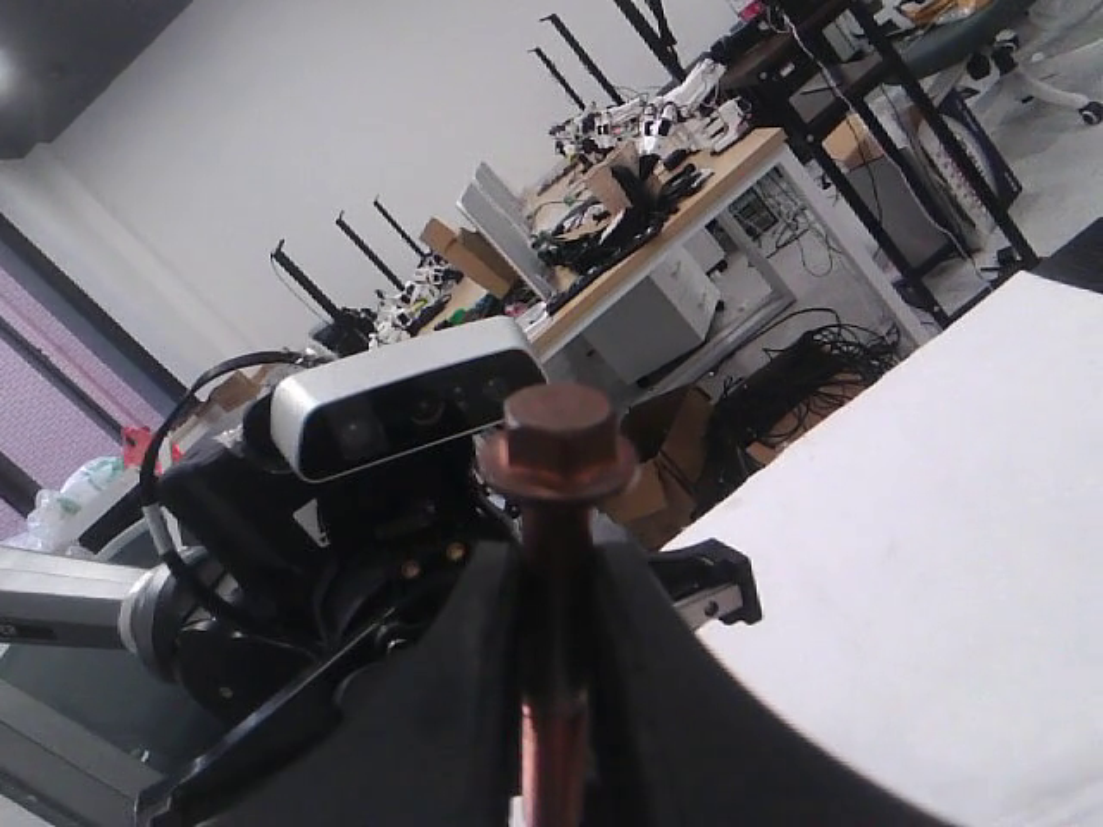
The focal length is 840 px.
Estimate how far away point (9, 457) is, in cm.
356.3
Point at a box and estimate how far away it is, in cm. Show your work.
Pixel: (461, 248)
Edges: (430, 222), (511, 285)
Size in the image = sqrt((511 - 430)^2 + (285 - 222)^2) = 103 px
Actual size ≈ 27.9 cm
Distance = focal length * actual size / size in the image = 840 * 27.9 / 103 = 227.5 cm
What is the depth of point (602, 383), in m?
3.599
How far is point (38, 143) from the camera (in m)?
5.072
